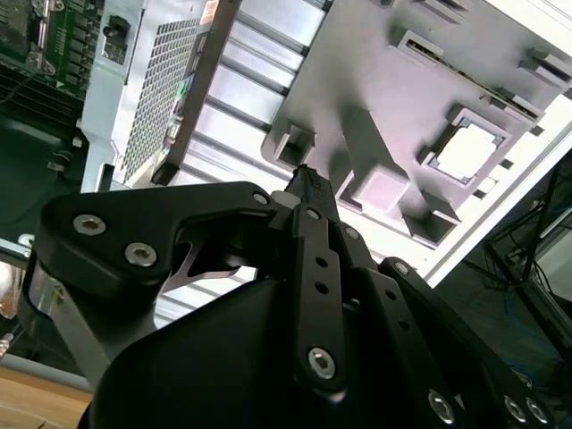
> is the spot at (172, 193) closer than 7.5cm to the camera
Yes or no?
no
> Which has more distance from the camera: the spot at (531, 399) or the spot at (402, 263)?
spot at (402, 263)
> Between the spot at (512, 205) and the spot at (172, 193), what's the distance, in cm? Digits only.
40.1
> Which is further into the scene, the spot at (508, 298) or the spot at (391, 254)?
spot at (508, 298)
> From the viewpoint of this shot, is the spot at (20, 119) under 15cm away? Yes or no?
no
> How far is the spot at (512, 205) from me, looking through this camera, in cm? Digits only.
38.5
